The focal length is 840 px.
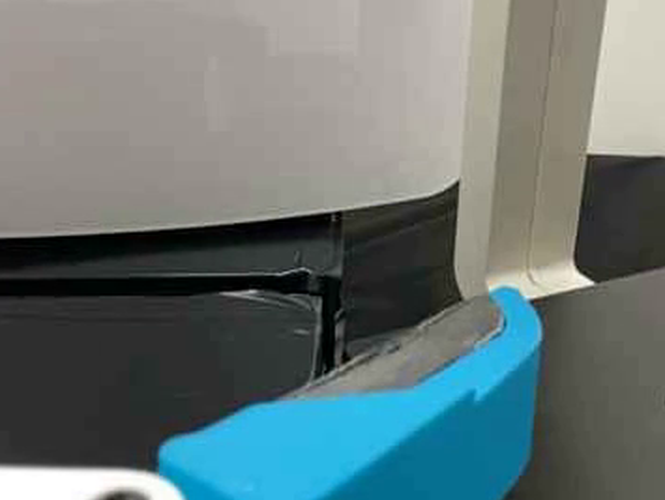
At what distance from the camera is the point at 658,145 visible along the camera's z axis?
0.840m

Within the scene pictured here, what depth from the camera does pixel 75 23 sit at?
35.8cm

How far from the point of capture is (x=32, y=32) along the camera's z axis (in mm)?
358

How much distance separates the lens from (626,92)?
2.707 feet

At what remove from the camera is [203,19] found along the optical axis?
361 mm

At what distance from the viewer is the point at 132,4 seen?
0.355 metres
